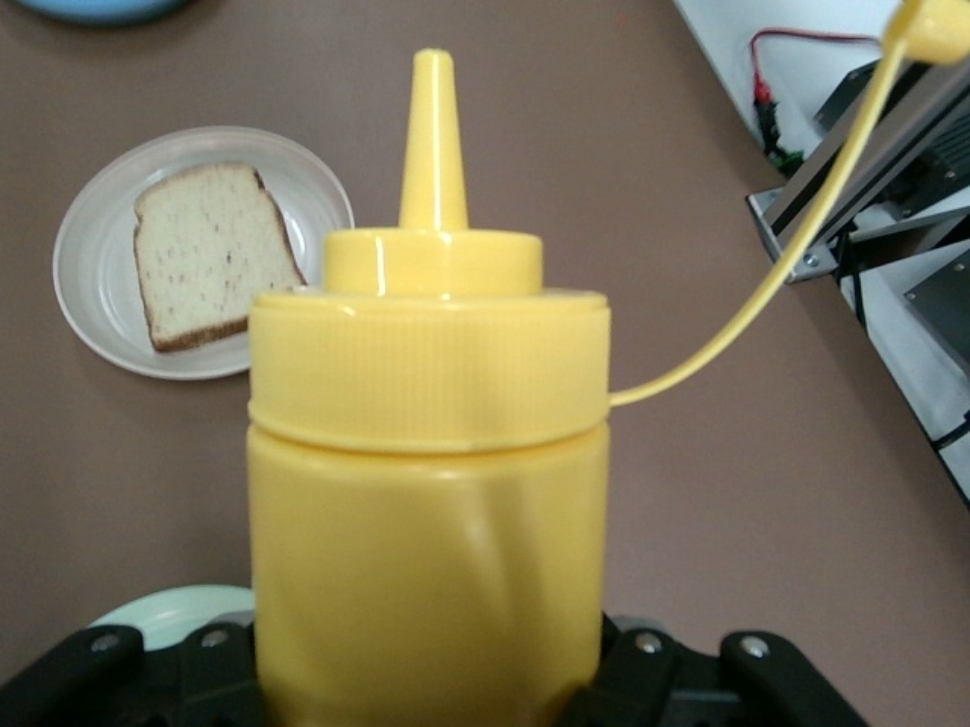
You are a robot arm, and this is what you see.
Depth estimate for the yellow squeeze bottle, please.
2.7 inches

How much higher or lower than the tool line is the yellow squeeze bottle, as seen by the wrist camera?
Up: 2.6 inches

